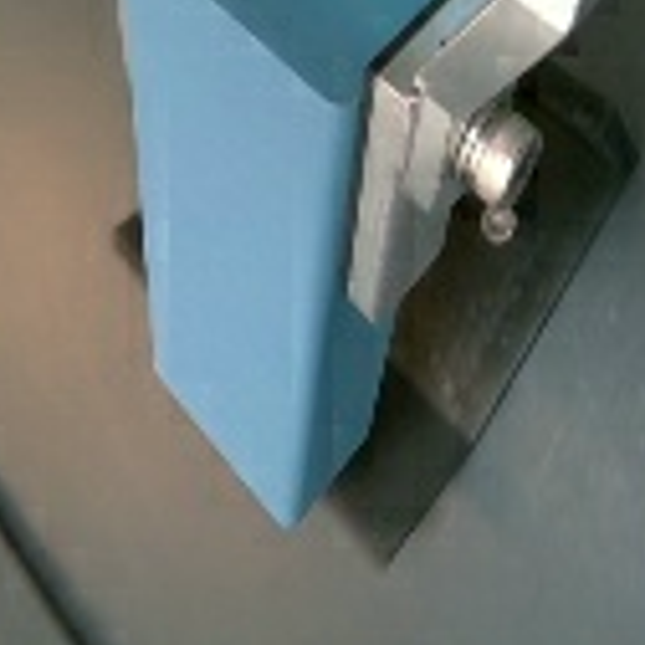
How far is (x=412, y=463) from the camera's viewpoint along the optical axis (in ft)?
0.784

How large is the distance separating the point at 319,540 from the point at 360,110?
0.178 meters

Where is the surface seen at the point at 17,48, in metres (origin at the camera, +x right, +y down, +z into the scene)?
(-0.129, -0.088, 0.326)

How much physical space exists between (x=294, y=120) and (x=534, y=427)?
150mm

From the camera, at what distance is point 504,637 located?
25.0cm

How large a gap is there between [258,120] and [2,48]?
0.822ft

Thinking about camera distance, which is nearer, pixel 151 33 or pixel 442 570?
pixel 151 33

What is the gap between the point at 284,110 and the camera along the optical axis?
0.390 feet

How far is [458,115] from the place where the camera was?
0.339 feet

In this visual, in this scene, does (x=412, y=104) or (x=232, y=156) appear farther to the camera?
(x=232, y=156)

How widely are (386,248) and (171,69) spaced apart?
4.3 centimetres

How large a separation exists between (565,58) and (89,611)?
0.233 metres

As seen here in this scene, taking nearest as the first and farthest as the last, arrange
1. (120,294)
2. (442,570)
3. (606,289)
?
(606,289) < (442,570) < (120,294)

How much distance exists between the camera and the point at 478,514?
25.2cm

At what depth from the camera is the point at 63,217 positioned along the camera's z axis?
317mm

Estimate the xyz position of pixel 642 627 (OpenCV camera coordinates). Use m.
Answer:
(0.089, 0.064, 0.234)

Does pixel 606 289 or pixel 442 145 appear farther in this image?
pixel 606 289

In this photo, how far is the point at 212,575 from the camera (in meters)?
0.292

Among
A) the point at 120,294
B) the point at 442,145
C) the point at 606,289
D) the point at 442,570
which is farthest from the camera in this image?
the point at 120,294

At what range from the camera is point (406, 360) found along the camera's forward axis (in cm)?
25.3

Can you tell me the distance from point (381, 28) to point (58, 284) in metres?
0.234

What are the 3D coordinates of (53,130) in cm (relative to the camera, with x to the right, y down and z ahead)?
(-11.1, -6.0, 31.8)

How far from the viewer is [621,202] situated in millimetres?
234
